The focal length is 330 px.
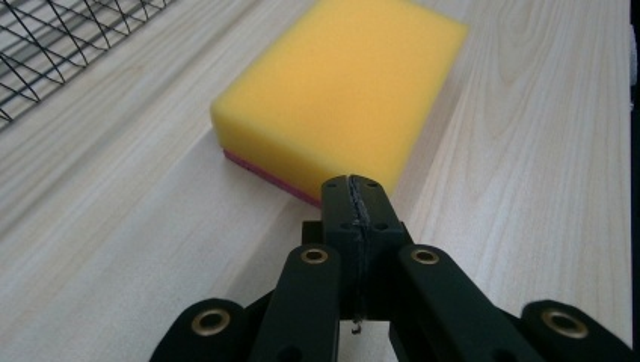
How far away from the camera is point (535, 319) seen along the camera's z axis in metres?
0.054

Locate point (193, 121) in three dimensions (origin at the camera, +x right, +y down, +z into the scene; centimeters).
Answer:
(-5.7, -2.7, 14.9)

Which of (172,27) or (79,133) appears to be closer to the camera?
(79,133)

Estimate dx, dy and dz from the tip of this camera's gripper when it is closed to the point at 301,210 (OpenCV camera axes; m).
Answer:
(-0.017, 0.004, 0.021)

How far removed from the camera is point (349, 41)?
0.463 ft

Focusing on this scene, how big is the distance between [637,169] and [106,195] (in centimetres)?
25.0

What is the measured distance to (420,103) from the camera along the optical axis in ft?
0.423

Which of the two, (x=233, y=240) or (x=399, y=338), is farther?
(x=233, y=240)

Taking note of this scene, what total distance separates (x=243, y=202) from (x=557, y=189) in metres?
0.146

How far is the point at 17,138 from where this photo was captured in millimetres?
135

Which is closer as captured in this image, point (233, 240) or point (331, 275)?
point (331, 275)

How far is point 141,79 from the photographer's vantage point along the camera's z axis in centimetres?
15.6

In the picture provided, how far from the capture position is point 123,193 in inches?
5.08

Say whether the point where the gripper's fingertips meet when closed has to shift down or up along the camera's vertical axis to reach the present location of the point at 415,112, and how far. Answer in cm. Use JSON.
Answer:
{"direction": "up", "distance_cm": 3.4}

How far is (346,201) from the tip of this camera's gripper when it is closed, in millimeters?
27

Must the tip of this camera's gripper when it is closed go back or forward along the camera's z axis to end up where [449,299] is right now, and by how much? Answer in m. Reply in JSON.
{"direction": "back", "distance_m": 0.057}

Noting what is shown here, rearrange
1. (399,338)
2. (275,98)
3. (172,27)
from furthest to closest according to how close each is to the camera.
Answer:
(172,27) → (275,98) → (399,338)

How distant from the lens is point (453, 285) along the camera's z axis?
0.198 ft

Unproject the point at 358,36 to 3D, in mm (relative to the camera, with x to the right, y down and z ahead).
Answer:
(17, -63, 143)

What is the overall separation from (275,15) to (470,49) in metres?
0.117

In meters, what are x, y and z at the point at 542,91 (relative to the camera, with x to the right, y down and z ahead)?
(0.127, -0.051, 0.186)

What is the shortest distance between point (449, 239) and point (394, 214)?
0.221 feet

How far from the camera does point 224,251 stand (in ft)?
0.405

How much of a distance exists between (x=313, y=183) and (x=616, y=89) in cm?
20.0

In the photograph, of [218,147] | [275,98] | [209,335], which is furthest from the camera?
[218,147]

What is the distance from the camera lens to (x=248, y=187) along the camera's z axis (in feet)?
0.448

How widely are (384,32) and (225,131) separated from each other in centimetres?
8.3
